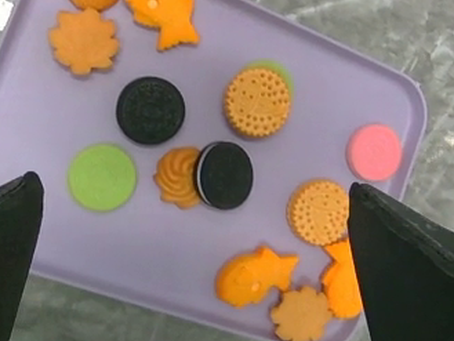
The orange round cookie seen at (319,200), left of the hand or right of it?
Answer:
right
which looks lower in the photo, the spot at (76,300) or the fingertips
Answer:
the spot at (76,300)
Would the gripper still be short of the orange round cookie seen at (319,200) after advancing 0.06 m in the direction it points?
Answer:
yes
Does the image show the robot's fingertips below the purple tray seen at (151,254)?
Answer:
no
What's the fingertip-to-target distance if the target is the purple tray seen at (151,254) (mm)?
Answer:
234 mm
